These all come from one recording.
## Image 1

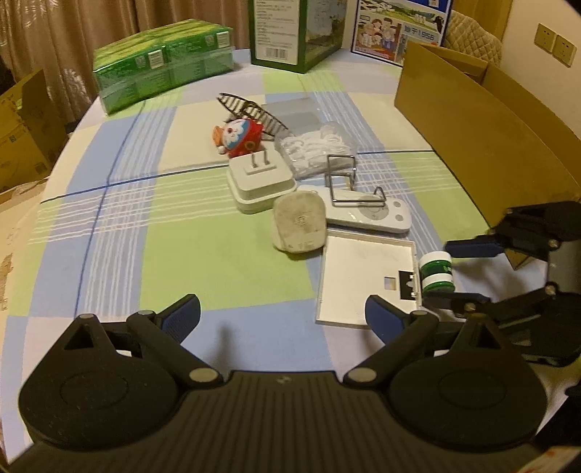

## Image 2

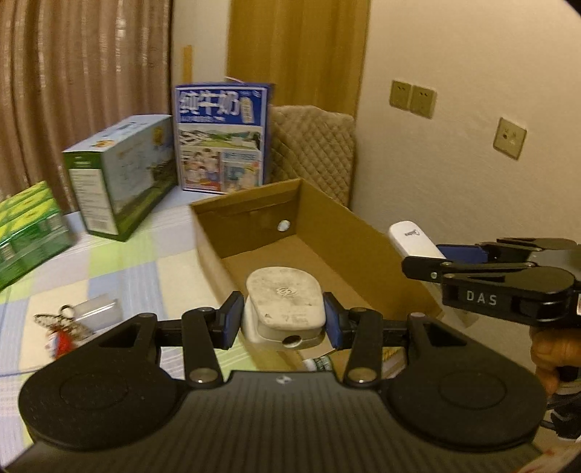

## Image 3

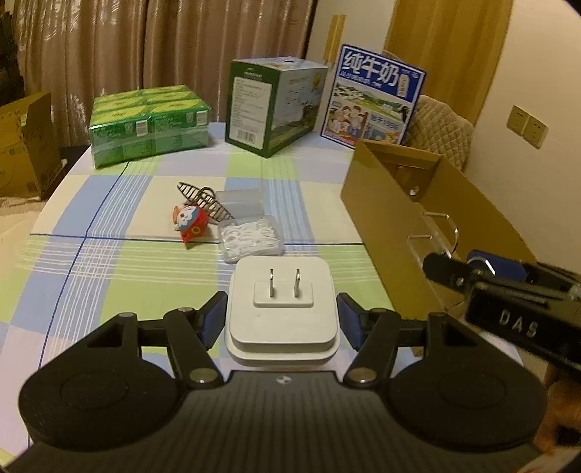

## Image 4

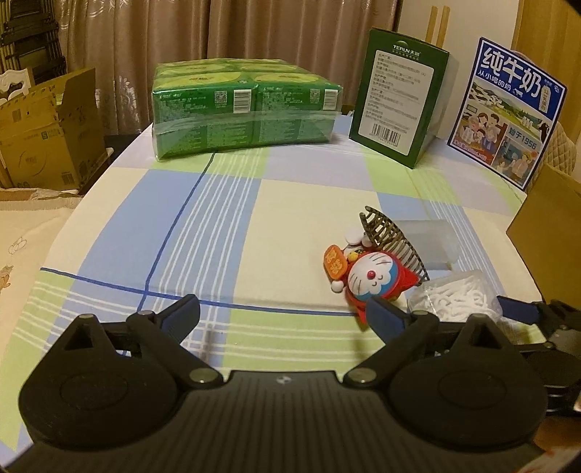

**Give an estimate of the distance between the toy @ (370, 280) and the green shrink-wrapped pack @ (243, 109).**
25.6 cm

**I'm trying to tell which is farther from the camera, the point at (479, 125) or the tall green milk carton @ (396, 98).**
The point at (479, 125)

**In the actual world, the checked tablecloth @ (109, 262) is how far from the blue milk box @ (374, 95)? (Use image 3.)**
66.0 cm

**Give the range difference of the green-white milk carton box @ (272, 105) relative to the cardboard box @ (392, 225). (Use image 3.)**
15.5 cm

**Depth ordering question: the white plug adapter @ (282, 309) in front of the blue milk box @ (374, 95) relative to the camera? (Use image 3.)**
Yes

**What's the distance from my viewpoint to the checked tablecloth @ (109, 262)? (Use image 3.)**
31.3 cm

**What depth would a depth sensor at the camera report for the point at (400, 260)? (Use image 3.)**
32.6 cm

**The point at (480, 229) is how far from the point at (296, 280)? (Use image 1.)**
22.4 cm

